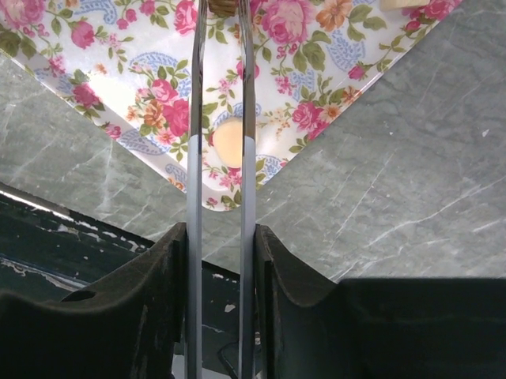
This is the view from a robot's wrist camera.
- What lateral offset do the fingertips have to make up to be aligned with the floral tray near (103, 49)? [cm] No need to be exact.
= 8 to the left
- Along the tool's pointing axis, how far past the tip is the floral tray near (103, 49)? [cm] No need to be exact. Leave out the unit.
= 13
